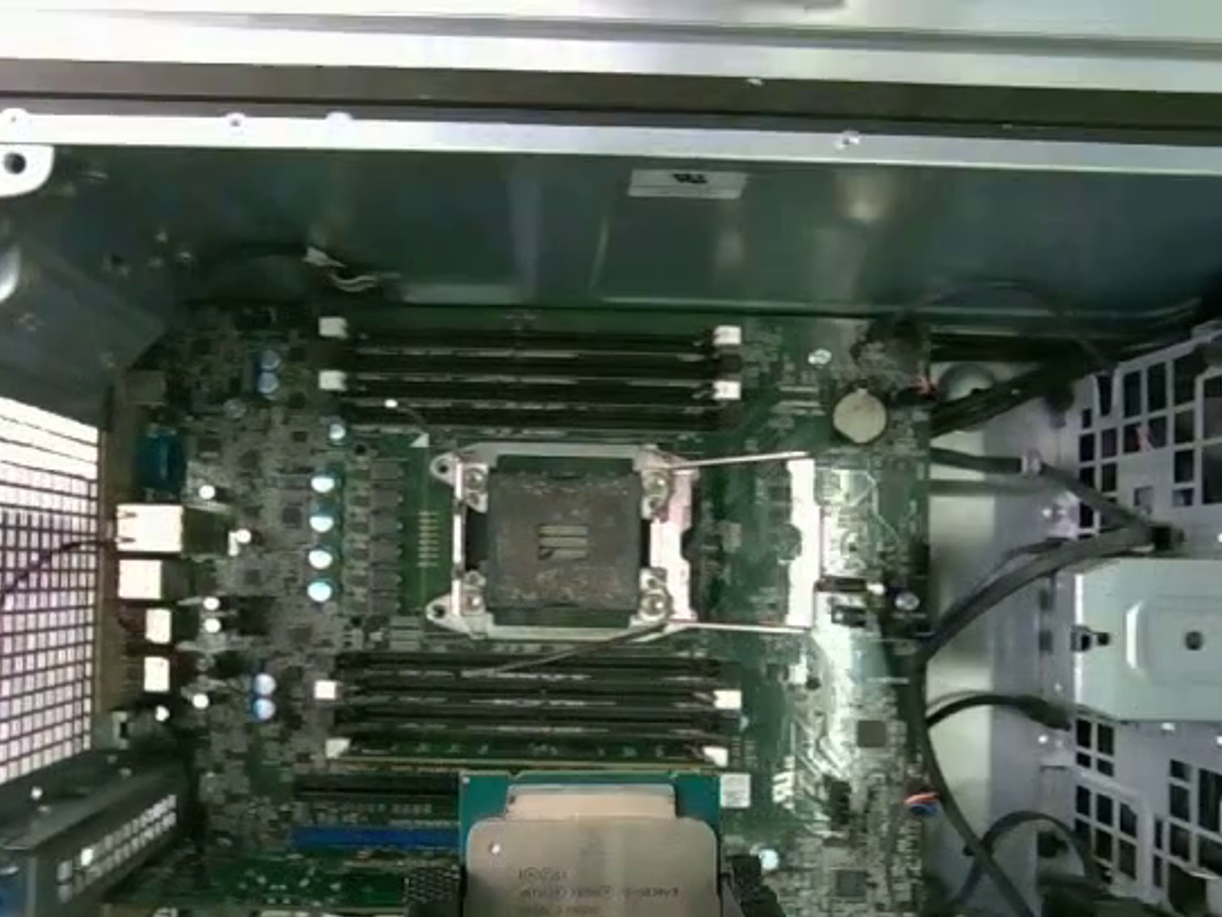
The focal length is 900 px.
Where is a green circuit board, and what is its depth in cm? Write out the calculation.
Position in the image: (319, 434)
Edges: (219, 636), (890, 649)
Span in the image = sqrt((890 - 219)^2 + (649 - 636)^2) = 671 px
Physical span: about 26.0 cm
Distance from the camera = focal length * physical span / span in the image = 900 * 26.0 / 671 = 34.9 cm
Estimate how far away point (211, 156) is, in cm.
20.7
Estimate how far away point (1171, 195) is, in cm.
21.8
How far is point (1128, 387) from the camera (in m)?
0.328
